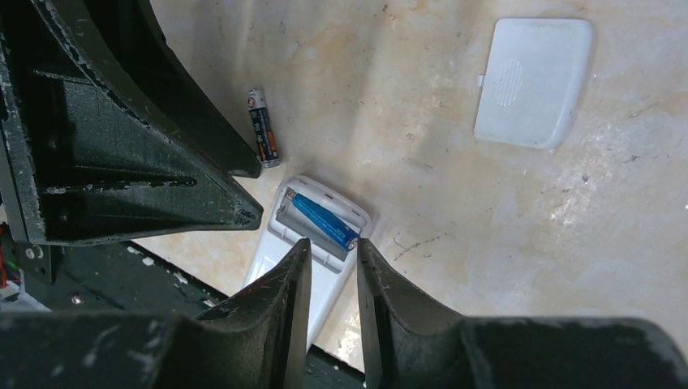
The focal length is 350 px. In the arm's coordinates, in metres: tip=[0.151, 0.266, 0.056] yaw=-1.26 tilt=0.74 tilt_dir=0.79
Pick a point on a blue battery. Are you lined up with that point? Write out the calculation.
Blue battery: pixel (324, 221)
Going straight down, the gripper lands at: (362, 222)
Gap right in the picture ≈ -0.018 m
Gap up in the picture ≈ 0.000 m
Picture right, in the arm's axes = (cos(yaw), sin(yaw)) = (cos(-1.26), sin(-1.26)) = (0.306, -0.952)
Picture up, in the arm's axes = (-sin(yaw), cos(yaw)) = (0.952, 0.306)
Move = gap right × picture right + gap up × picture up = -0.018 × (0.306, -0.952) + 0.000 × (0.952, 0.306) = (-0.006, 0.017) m
New position = tip + move = (0.151, 0.266) + (-0.006, 0.017) = (0.145, 0.283) m
Distance to move = √((-0.006)² + 0.017²) = 0.018 m
Lined up (within 0.02 m)? 0.018 < 0.02, so yes
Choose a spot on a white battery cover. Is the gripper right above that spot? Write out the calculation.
White battery cover: pixel (531, 81)
Going straight down, the gripper lands at: (362, 222)
Gap right in the picture ≈ 0.071 m
Gap up in the picture ≈ 0.068 m
Picture right, in the arm's axes = (cos(yaw), sin(yaw)) = (cos(-1.26), sin(-1.26)) = (0.306, -0.952)
Picture up, in the arm's axes = (-sin(yaw), cos(yaw)) = (0.952, 0.306)
Move = gap right × picture right + gap up × picture up = 0.071 × (0.306, -0.952) + 0.068 × (0.952, 0.306) = (0.086, -0.047) m
New position = tip + move = (0.151, 0.266) + (0.086, -0.047) = (0.237, 0.219) m
Distance to move = √(0.086² + (-0.047)²) = 0.098 m
Lined up (within 0.02 m)? 0.098 ≥ 0.02, so no
